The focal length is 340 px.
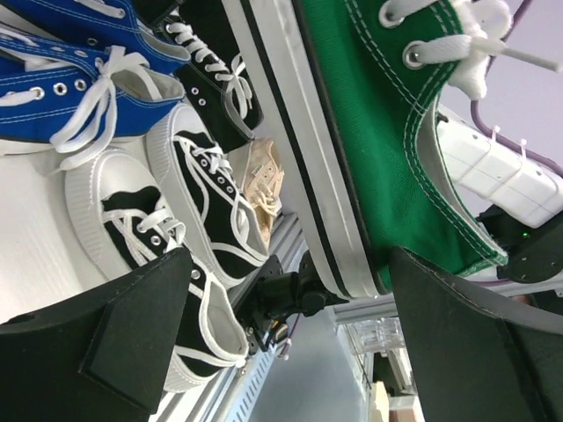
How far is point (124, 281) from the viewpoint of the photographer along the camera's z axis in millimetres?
102

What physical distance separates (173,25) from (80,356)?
473mm

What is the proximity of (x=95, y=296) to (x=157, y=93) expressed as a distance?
0.990 ft

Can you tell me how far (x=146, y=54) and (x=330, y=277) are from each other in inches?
12.69

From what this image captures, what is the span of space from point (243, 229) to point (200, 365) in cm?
15.9

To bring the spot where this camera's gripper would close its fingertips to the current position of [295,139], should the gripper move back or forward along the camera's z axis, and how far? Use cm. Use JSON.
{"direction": "back", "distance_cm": 2.2}

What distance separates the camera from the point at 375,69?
121 mm

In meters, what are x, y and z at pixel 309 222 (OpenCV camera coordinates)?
(0.010, 0.005, 0.145)

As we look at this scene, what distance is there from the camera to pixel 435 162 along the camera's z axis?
0.144 m

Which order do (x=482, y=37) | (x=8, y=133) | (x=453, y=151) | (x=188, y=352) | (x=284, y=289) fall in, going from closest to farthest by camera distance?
(x=482, y=37) < (x=8, y=133) < (x=188, y=352) < (x=453, y=151) < (x=284, y=289)

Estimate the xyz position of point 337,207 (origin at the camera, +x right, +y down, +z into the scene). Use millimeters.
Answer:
(20, -2, 136)

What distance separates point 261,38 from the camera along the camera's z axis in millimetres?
112

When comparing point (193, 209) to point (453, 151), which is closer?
point (453, 151)

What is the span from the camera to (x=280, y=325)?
0.572 meters

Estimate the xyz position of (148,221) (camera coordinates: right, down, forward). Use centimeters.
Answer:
(-11.8, 0.9, 29.2)

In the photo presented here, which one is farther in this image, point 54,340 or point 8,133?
point 8,133

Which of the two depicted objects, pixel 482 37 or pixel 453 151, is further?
pixel 453 151

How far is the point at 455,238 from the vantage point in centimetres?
14.4

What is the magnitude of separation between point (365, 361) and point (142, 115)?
38.10 inches

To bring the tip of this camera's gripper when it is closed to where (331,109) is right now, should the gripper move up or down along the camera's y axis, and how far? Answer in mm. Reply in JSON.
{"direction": "up", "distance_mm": 55}

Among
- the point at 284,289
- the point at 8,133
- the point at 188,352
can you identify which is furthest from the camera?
the point at 284,289

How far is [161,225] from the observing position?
318mm

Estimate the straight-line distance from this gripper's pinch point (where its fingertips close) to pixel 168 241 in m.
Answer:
0.187

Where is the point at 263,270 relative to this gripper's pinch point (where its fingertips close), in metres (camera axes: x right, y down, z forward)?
(-0.039, 0.080, 0.431)

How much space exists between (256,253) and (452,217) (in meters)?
0.295

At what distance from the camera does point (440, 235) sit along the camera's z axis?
14.5 cm

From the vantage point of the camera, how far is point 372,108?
125 mm
